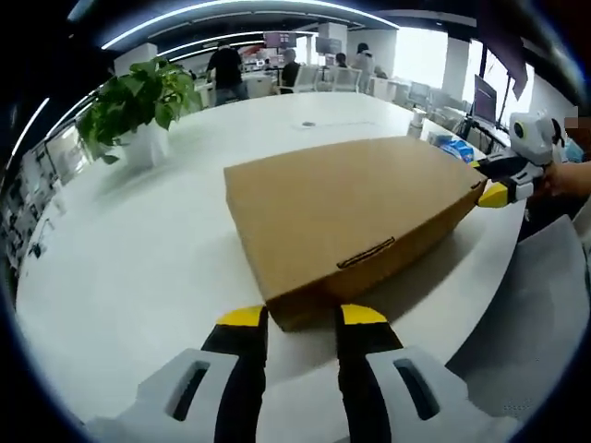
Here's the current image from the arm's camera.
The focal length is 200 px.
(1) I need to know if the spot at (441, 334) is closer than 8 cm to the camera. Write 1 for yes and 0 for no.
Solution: 0
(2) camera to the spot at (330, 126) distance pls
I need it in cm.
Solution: 52.2
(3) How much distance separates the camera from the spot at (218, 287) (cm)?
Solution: 19.0
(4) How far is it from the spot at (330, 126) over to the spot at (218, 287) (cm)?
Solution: 50.9
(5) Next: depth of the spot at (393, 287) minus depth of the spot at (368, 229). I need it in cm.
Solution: 7.7
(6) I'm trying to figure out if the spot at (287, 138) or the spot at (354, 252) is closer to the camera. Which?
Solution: spot at (354, 252)
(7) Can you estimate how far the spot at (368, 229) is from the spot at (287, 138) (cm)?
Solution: 40.5
